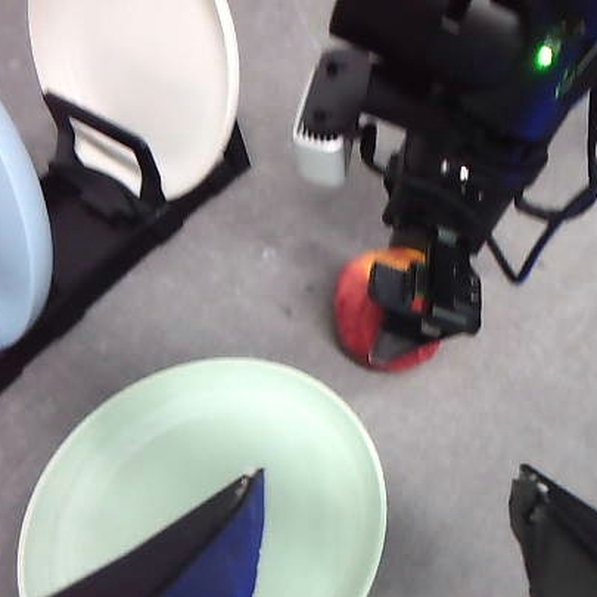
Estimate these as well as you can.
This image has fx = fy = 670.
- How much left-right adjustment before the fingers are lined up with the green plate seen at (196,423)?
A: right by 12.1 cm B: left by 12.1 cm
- B
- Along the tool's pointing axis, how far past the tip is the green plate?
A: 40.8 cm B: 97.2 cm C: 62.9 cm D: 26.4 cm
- D
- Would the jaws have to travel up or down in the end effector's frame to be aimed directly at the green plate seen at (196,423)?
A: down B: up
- A
